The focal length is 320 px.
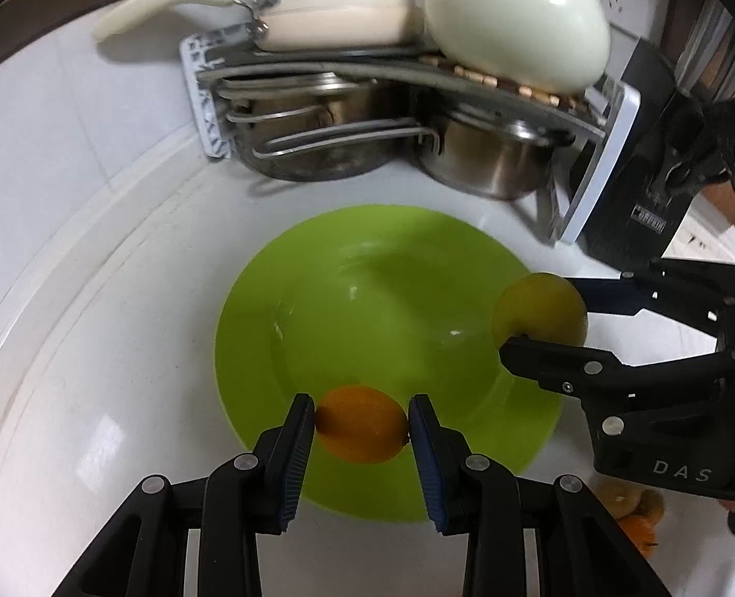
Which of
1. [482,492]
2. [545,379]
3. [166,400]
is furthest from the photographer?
[166,400]

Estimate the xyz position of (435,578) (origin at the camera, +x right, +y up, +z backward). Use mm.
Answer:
(37, -145, -117)

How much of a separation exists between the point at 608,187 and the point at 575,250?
7.5 centimetres

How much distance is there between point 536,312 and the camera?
0.411 ft

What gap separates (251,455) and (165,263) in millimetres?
239

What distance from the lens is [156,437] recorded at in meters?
0.156

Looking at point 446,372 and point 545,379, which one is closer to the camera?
point 545,379

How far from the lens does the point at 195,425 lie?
164 millimetres

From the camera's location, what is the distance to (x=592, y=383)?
86 mm

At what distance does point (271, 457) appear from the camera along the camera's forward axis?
2.95 inches

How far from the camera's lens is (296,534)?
0.430ft

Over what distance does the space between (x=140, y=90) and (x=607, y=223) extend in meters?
0.475

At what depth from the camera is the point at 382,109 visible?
265mm

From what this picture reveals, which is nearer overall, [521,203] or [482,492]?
[482,492]

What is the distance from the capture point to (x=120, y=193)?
0.243 m

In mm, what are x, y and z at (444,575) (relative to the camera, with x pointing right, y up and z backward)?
(42, -144, -117)

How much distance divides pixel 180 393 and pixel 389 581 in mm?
169

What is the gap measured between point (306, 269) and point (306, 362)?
0.071 metres

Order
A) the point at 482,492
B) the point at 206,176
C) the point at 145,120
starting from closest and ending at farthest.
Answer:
the point at 482,492, the point at 145,120, the point at 206,176

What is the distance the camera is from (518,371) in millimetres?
125

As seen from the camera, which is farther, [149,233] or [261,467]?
[149,233]

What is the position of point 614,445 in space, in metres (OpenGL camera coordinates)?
(0.069, -0.039, -0.061)

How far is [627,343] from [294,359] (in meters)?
0.269
